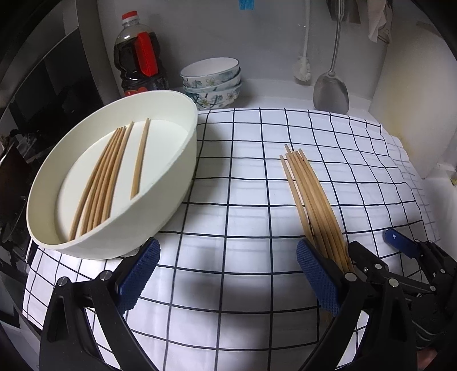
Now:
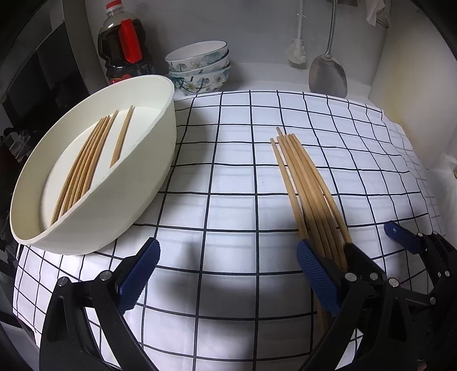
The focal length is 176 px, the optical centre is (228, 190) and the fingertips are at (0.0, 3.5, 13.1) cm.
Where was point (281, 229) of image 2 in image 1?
[291, 236]
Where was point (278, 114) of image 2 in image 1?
[286, 132]
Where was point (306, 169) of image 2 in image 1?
[312, 183]
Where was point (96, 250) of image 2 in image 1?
[121, 255]
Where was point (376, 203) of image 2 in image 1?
[373, 212]
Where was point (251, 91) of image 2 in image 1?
[261, 109]
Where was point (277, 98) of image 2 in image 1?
[284, 116]
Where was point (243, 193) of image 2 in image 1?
[257, 204]
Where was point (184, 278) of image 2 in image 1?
[209, 278]
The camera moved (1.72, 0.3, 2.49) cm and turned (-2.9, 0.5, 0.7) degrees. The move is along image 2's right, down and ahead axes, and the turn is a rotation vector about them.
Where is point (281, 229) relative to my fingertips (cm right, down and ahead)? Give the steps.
Same point in image 1: (291, 236)
Lens distortion: small
With the camera's turn undone = (291, 236) rotated by (2.9, -0.5, -0.7) degrees = (289, 226)
Shift in x = 289 - 281 = 8 px, too small to triangulate
Depth: about 15.3 cm
Right of the camera: about 4.8 cm
Down from the camera: about 3.6 cm
Offset = (right, down, depth) - fingertips = (4.8, 3.6, 15.3) - (0.0, 3.5, 13.1) = (4.8, 0.1, 2.2) cm
Between the fingers? no
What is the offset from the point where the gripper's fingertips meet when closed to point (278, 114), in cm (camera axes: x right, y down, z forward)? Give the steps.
Same point in image 1: (286, 132)
Lens distortion: small
With the camera's turn undone = (286, 132) rotated by (2.9, -0.5, -0.7) degrees = (285, 121)
Shift in x = 285 - 278 = 7 px, too small to triangulate
Depth: about 24.5 cm
Right of the camera: about 7.7 cm
Down from the camera: about -11.7 cm
Offset = (right, down, depth) - fingertips = (7.7, -11.7, 24.5) - (0.0, 3.5, 13.1) = (7.7, -15.2, 11.4) cm
Between the fingers? no
